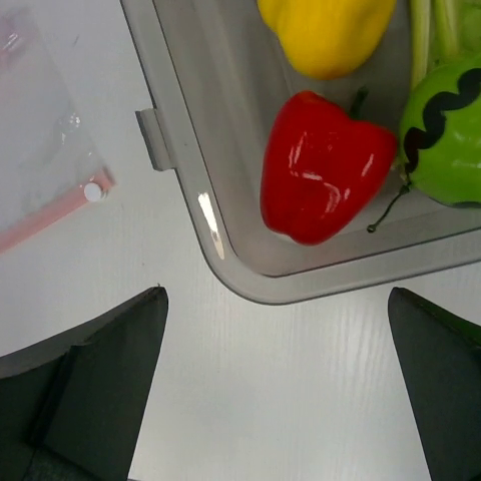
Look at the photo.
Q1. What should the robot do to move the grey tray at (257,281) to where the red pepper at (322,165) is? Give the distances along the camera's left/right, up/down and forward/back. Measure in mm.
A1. right: 36 mm, then up: 64 mm, then back: 3 mm

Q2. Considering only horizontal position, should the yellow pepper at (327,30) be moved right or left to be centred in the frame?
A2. left

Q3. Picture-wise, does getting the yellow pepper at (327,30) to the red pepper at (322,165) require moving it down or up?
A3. down

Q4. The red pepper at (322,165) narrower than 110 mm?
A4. yes

